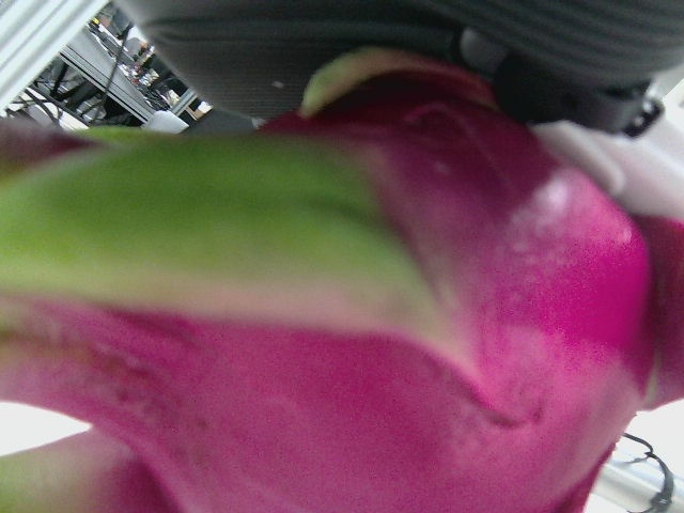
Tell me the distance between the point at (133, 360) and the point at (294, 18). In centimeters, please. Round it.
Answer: About 6 centimeters
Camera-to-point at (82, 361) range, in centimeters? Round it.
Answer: About 7 centimeters
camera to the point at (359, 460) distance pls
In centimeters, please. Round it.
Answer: About 7 centimeters
